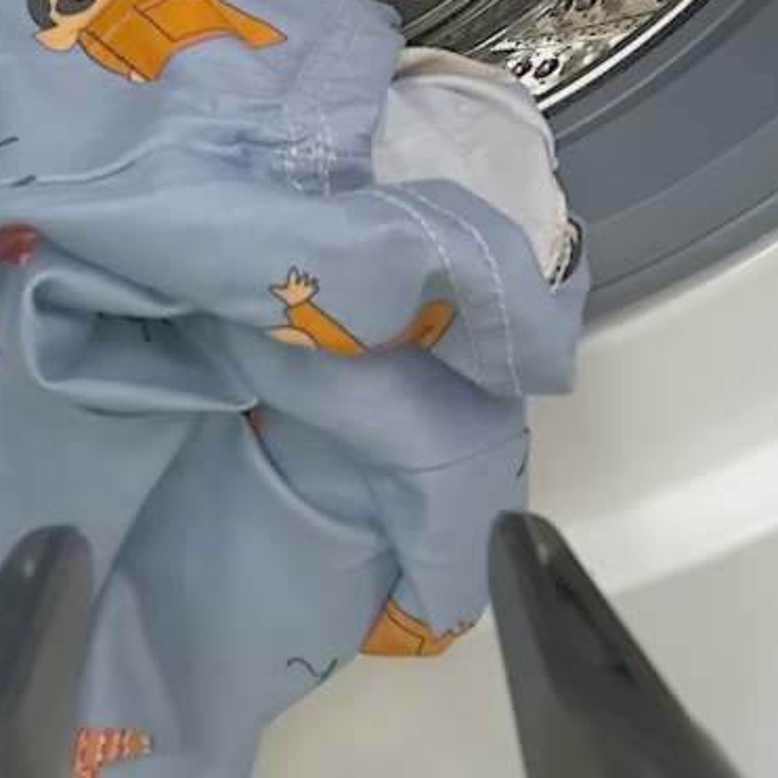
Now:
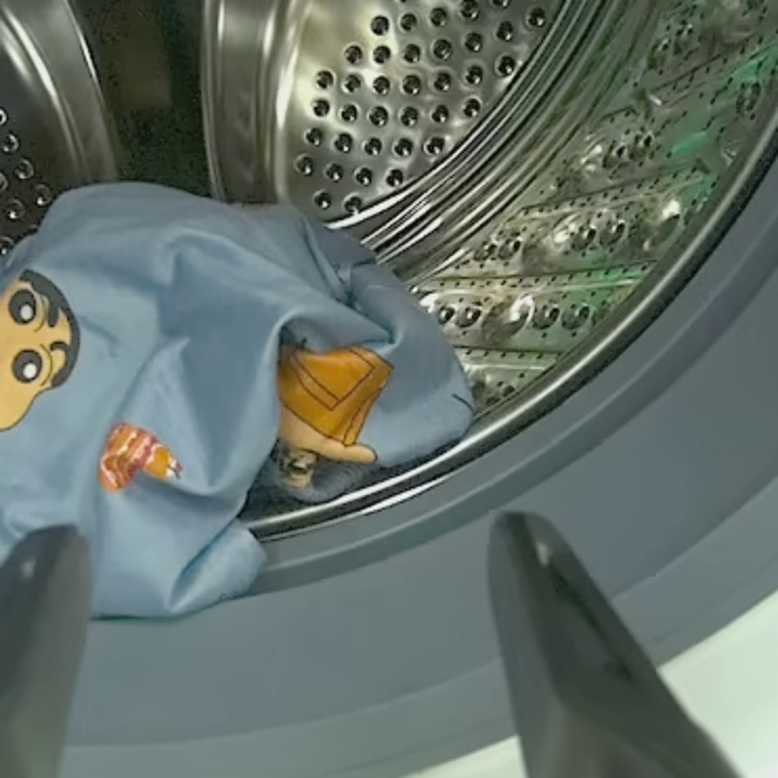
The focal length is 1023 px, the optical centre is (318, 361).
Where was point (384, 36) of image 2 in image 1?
out of view
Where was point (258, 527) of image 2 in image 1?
hidden
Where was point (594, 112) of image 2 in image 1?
out of view
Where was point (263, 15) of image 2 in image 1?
out of view
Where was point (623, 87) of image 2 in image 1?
out of view
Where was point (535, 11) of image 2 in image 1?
out of view
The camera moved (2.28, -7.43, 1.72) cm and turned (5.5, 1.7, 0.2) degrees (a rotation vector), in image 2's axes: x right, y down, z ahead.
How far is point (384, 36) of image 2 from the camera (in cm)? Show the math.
Match in image 1: out of view, so can't triangulate
Depth by eye: about 49.7 cm
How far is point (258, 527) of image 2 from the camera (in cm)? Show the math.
Match in image 1: hidden, so can't triangulate
Depth by eye: about 26.9 cm
